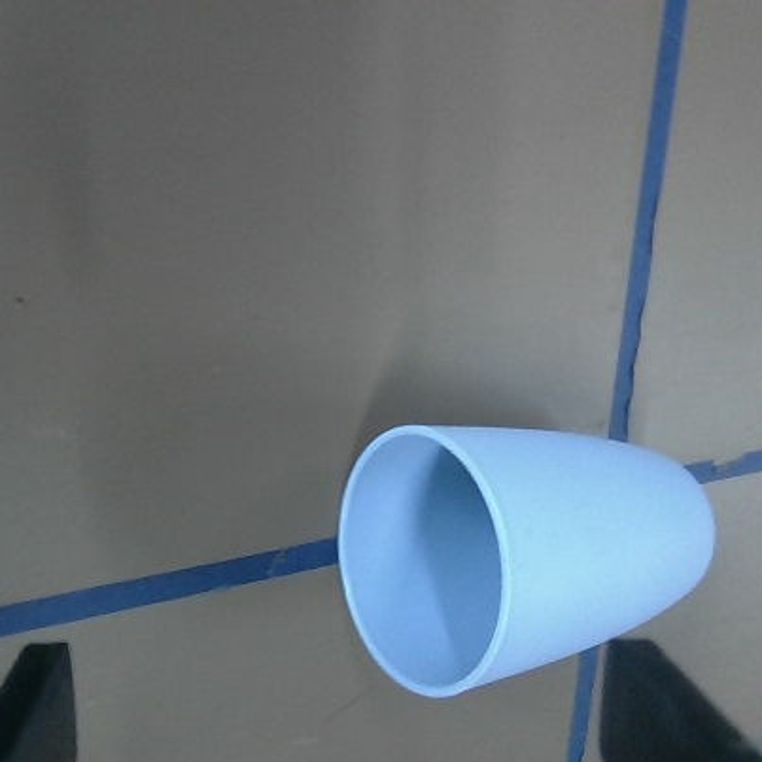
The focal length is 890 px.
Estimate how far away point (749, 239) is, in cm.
33.2
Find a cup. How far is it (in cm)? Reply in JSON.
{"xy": [469, 590], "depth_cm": 28.9}
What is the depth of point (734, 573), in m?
0.386
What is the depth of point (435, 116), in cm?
26.6
